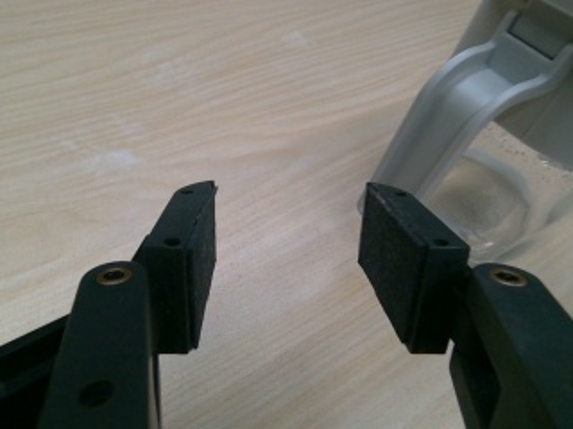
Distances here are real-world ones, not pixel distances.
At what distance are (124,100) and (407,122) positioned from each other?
0.163m

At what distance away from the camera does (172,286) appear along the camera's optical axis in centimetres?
7.8

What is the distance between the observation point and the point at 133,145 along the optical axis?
200mm

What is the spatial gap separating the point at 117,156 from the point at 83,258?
61 mm

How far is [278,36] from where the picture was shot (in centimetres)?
28.9

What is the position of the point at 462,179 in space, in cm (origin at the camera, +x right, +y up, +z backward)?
(9.7, 1.9, -22.0)

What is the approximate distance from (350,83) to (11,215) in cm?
21.3

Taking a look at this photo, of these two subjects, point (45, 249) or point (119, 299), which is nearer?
point (119, 299)

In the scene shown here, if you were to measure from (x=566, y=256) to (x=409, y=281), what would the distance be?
16.6cm

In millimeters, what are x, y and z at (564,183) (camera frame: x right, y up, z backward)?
(98, 11, -142)

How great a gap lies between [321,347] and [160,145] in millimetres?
130

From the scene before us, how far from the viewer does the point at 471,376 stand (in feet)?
0.237

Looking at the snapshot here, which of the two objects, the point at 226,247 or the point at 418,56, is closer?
the point at 226,247

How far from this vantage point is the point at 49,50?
23.7cm

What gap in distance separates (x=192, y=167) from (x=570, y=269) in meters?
0.195

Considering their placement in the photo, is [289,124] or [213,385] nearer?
[213,385]

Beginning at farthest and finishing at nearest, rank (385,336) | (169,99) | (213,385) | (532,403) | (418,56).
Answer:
(418,56), (169,99), (385,336), (213,385), (532,403)

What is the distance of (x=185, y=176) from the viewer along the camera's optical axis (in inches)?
7.62

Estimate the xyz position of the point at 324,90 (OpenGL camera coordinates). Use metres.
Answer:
(0.025, 0.082, -0.256)

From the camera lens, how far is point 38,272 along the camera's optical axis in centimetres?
15.1

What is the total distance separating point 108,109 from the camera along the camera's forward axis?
214 millimetres

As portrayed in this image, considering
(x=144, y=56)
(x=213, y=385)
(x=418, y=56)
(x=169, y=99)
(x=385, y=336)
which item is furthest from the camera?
(x=418, y=56)

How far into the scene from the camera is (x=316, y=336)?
0.508 ft
